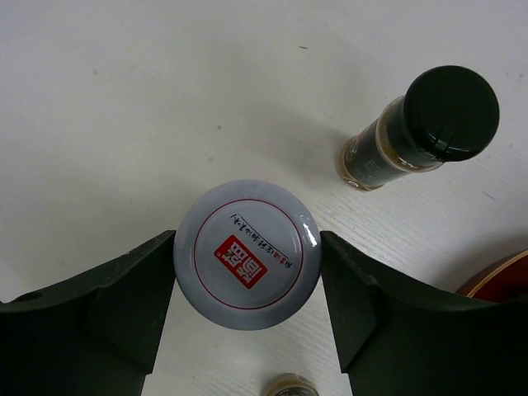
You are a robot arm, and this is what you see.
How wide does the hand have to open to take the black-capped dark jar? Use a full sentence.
The black-capped dark jar is approximately 3.7 cm in width.
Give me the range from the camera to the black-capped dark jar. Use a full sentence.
The distance between the lens and the black-capped dark jar is 13.2 cm.
